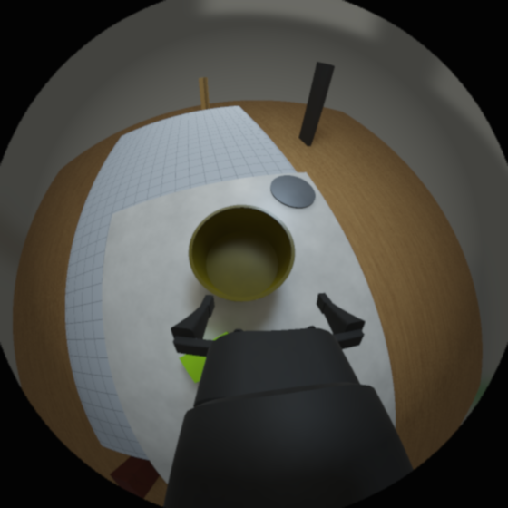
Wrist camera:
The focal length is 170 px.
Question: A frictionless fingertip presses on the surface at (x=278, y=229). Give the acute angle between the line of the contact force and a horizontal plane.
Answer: Approximately 8 degrees

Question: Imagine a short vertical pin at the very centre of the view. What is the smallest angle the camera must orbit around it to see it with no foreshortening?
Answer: Approximately 65 degrees

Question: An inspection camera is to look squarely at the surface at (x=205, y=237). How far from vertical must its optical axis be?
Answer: Approximately 82 degrees

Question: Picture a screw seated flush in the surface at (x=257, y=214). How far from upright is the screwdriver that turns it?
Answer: Approximately 82 degrees

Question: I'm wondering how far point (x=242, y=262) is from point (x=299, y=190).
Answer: Approximately 7 in

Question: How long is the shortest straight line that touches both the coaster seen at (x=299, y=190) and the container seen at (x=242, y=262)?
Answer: Approximately 3 in

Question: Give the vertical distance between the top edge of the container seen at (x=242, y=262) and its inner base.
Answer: Approximately 2 in

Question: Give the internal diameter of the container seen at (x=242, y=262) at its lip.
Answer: Approximately 4 in

